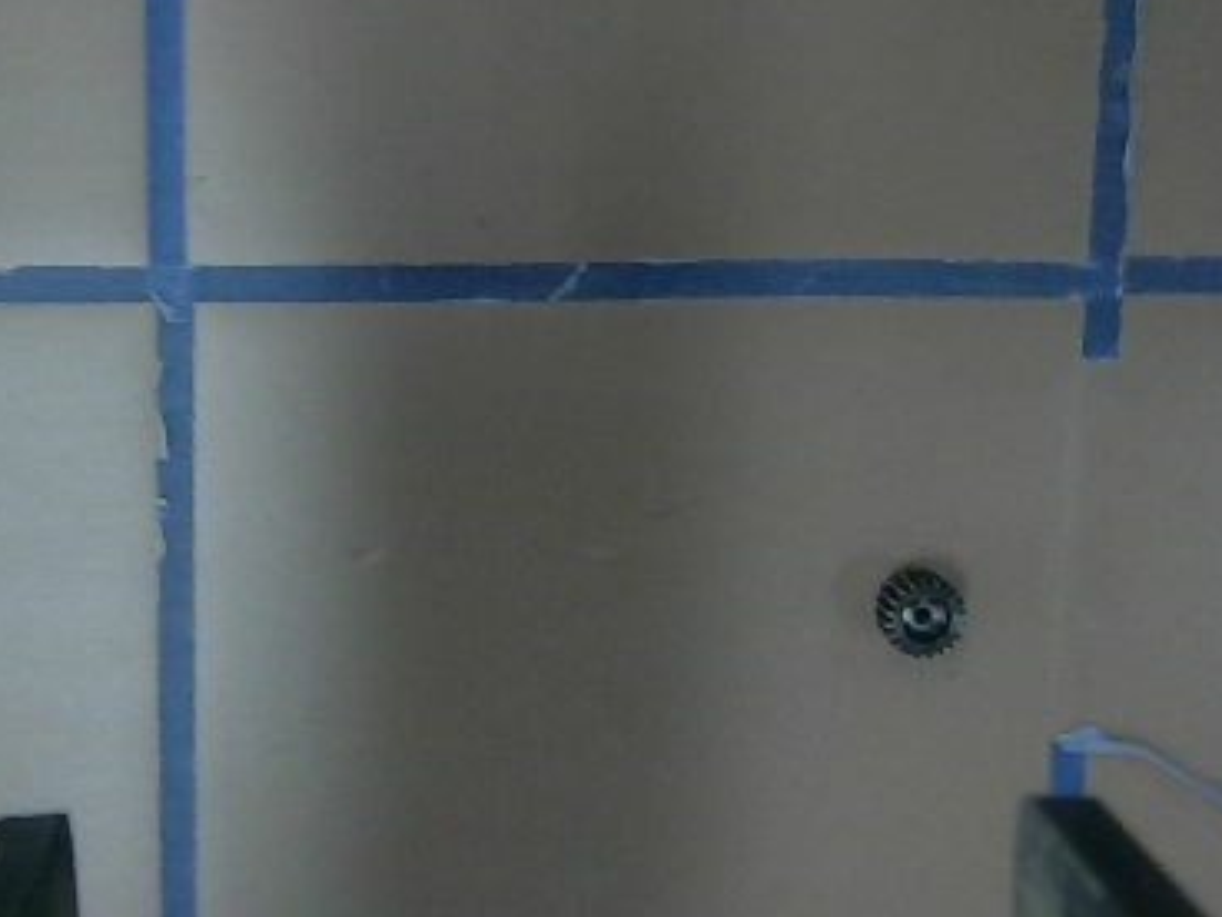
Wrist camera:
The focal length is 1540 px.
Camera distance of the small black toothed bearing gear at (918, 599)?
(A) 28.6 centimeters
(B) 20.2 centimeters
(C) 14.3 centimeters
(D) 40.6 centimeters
(D) 40.6 centimeters
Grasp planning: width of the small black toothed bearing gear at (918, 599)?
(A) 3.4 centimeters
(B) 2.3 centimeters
(B) 2.3 centimeters
